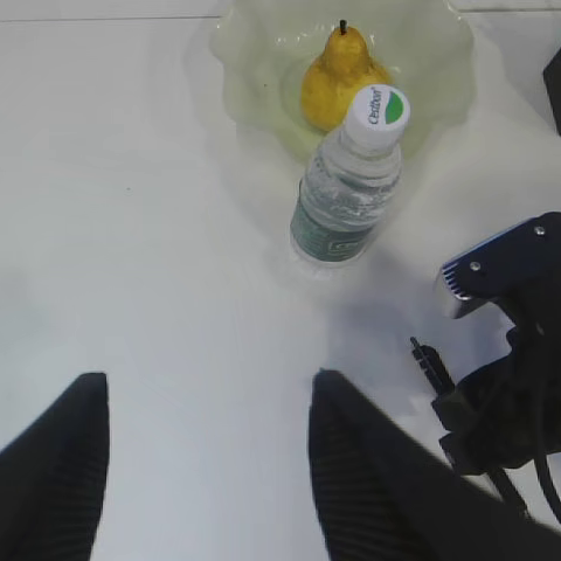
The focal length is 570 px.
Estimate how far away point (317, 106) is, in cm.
47.9
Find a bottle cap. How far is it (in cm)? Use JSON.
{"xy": [376, 119], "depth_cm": 30.5}
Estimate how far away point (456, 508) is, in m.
0.07
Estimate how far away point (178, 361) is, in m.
0.44
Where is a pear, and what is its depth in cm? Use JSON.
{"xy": [345, 69], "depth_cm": 44.9}
